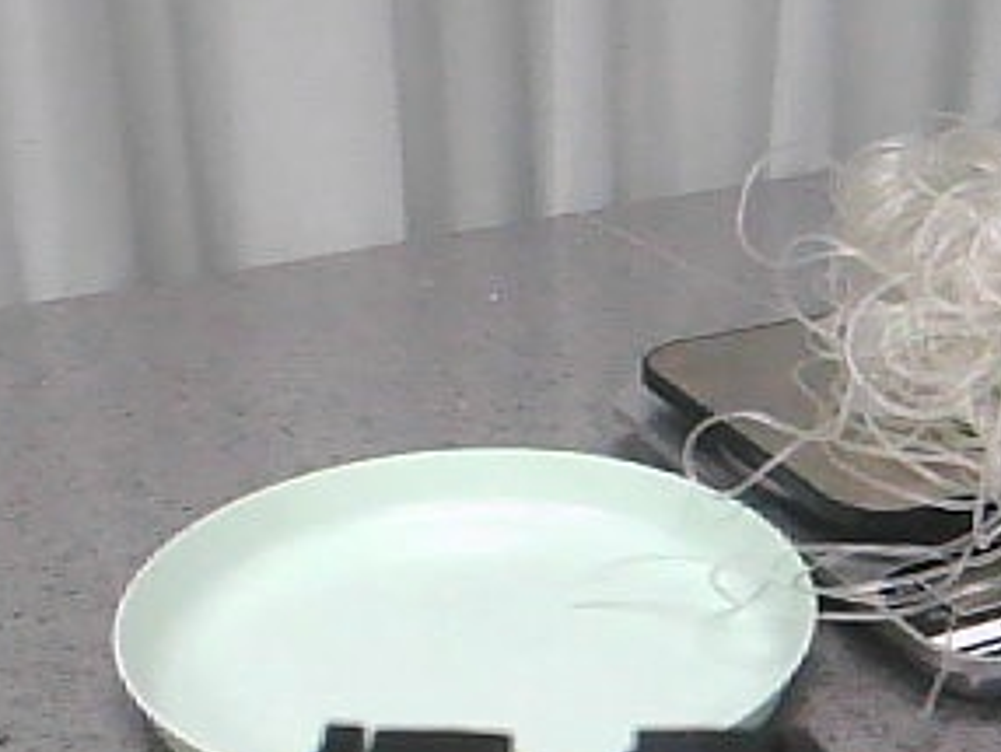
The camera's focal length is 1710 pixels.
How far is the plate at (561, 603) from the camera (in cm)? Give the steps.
Actual span ≈ 18.3 cm
Opposite edges: (118, 612), (803, 655)
Span in the image = √((803 − 118)² + (655 − 612)²) = 686 px
Distance from the camera = focal length × actual span / span in the image = 1710 × 18.3 / 686 = 45.6 cm
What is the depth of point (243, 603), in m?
0.49
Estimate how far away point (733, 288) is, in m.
0.76
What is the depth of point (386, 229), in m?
0.83
